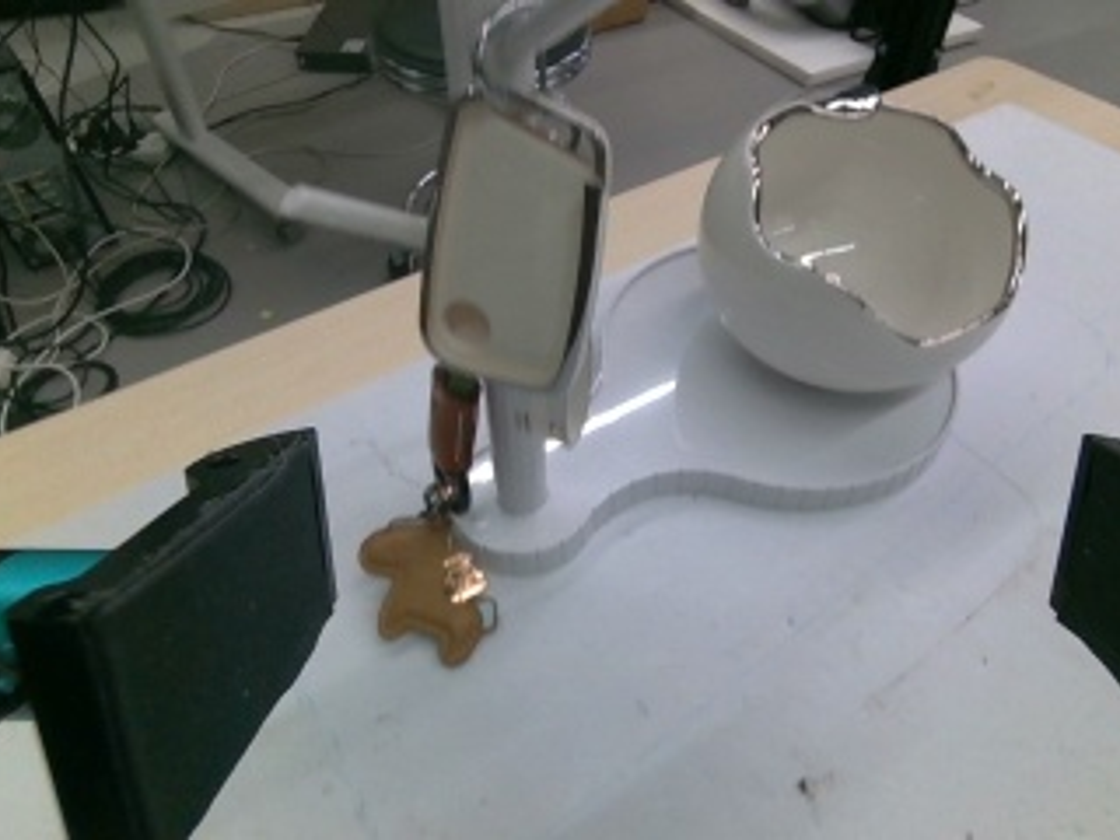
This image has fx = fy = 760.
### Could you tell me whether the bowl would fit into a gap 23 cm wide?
Yes

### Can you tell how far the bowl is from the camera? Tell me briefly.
36.3 cm, roughly.

